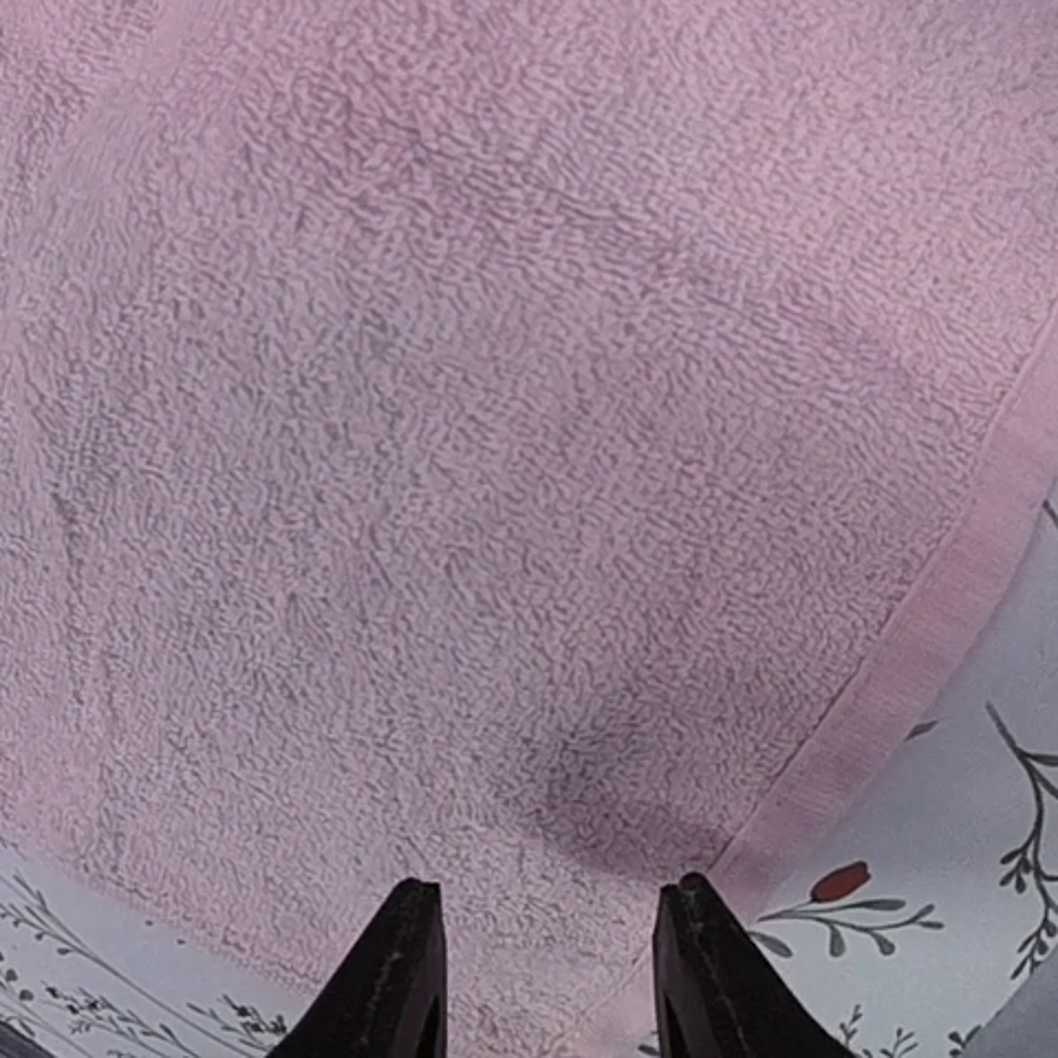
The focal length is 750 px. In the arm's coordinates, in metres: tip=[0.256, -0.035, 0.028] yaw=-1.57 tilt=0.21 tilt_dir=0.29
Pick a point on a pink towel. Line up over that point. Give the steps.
Pink towel: pixel (470, 446)
Where the gripper would land: (556, 819)
Error right in the picture: about -0.010 m
Error up in the picture: about 0.059 m
Picture right, in the arm's axes = (cos(yaw), sin(yaw)) = (cos(-1.57), sin(-1.57)) = (0.001, -1.000)
Picture up, in the arm's axes = (-sin(yaw), cos(yaw)) = (1.000, 0.001)
Move = error right * picture right + error up * picture up = -0.010 * (0.001, -1.000) + 0.059 * (1.000, 0.001) = (0.059, 0.010) m
Goal = tip + move = (0.256, -0.035) + (0.059, 0.010) = (0.315, -0.025) m
Length of the move = sqrt(0.059^2 + 0.010^2) = 0.060 m
Lined up to begin with (within 0.02 m)? 0.060 >= 0.02, so no
